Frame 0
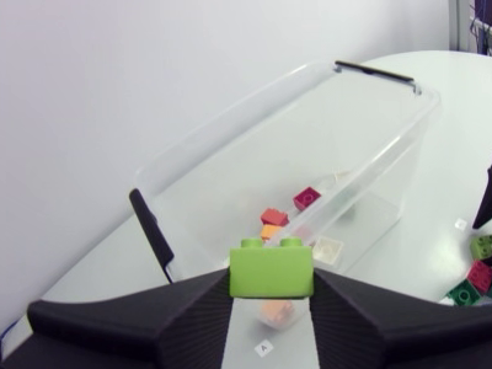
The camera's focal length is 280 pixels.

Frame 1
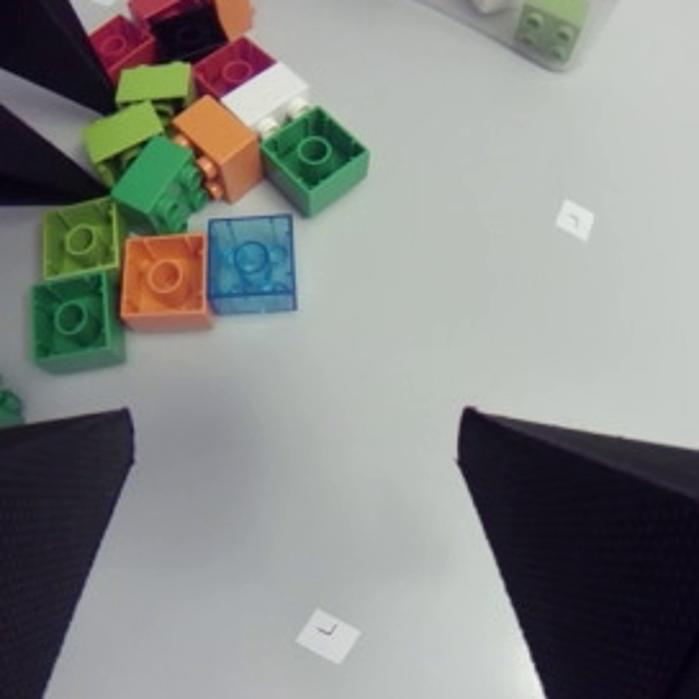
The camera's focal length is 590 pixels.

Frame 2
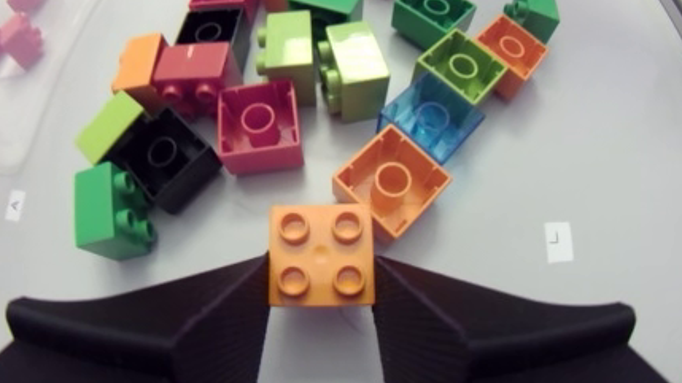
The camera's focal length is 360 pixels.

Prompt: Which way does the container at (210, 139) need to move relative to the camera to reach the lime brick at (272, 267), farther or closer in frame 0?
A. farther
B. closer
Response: B

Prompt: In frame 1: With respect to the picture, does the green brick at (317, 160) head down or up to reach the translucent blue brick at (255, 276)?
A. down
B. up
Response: A

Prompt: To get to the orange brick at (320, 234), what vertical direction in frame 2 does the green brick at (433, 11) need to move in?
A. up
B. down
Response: B

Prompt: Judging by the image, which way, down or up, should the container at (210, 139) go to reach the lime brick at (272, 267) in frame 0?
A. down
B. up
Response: A

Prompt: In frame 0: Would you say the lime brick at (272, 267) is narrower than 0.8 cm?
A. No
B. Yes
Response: A

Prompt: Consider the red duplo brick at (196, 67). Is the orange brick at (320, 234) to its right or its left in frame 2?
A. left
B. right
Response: B

